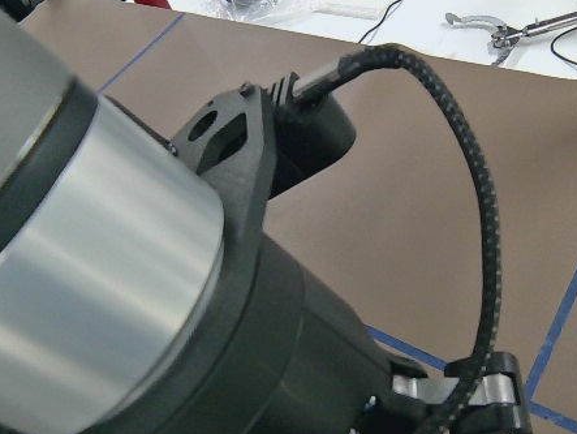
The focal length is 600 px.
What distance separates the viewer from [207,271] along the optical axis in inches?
6.19

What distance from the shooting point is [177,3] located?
1362 mm

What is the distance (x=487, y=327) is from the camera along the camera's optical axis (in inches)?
7.55

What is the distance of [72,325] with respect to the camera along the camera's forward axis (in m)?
0.140

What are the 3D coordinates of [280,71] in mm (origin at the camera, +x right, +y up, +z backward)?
(-11, 219, -913)

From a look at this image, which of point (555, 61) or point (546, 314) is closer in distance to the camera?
point (546, 314)

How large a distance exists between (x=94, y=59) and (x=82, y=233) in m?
1.055

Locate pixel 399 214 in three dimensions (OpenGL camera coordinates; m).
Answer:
(0.124, 0.003, -0.669)

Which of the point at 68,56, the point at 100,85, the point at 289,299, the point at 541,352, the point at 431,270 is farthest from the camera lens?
the point at 68,56

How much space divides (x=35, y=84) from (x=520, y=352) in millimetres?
491

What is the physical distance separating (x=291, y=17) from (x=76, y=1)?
1.484ft

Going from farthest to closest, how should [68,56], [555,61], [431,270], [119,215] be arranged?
[68,56], [555,61], [431,270], [119,215]

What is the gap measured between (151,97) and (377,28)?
1.402ft

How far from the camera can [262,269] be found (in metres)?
0.176

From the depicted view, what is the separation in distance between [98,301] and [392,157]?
0.619 meters

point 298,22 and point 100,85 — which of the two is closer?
point 100,85

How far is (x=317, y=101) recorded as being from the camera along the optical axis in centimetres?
22.7

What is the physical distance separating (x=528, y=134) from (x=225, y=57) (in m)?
0.508

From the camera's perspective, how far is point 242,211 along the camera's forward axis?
17.0 cm

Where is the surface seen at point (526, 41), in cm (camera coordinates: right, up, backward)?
(38.2, 28.3, -94.6)

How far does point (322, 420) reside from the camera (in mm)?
185

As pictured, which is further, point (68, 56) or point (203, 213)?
point (68, 56)

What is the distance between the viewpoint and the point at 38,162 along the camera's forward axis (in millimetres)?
134
